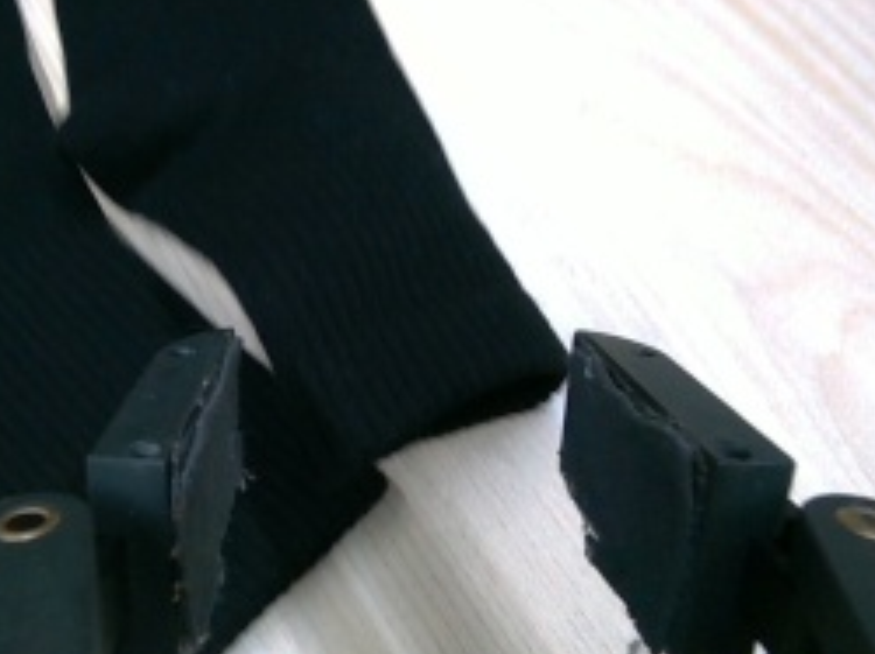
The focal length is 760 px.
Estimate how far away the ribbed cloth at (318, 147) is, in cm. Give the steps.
Physical size ≈ 6.5 cm
Opposite edges: (171, 226), (412, 97)
Apparent size = sqrt((412 - 171)^2 + (226 - 97)^2) = 273 px
Distance = focal length * physical size / apparent size = 760 * 6.5 / 273 = 18.1 cm
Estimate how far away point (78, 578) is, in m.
0.06
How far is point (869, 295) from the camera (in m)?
0.16
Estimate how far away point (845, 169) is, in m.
0.17
